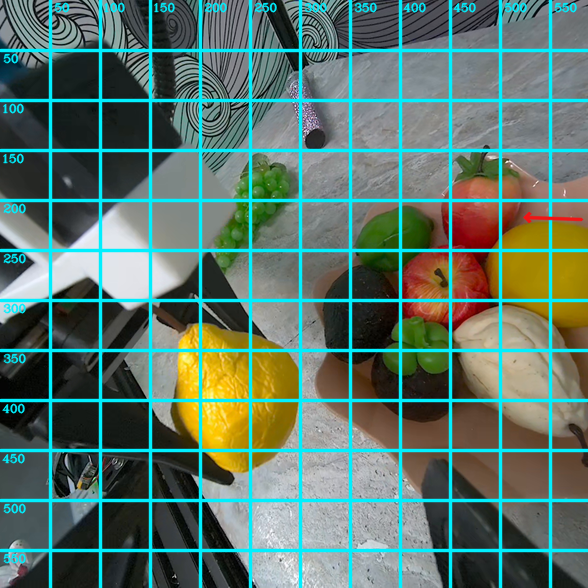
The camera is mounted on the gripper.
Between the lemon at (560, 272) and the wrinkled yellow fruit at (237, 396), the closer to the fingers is the wrinkled yellow fruit.
